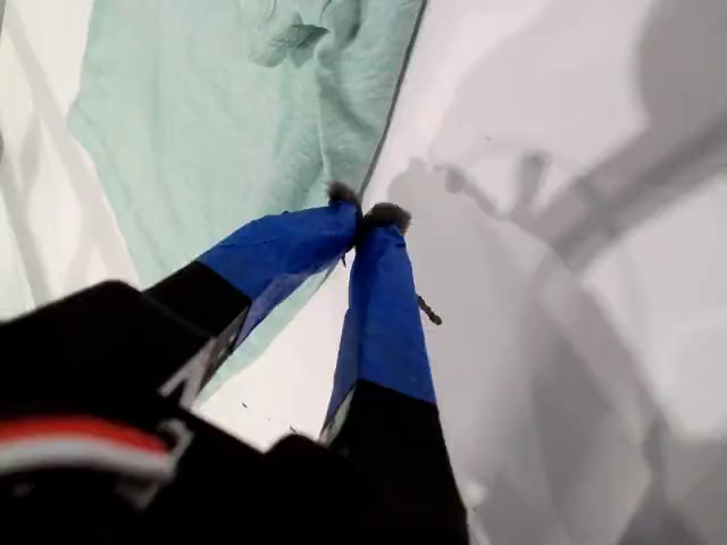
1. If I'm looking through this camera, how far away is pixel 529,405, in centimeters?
It's about 18.4 cm away.
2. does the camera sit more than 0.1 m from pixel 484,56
Yes.
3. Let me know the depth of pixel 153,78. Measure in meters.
0.365 m, roughly.
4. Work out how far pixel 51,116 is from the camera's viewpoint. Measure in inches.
Maybe 21.9 in.
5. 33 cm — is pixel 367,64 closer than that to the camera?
Yes.
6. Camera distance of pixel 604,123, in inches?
Roughly 6.2 in from the viewpoint.
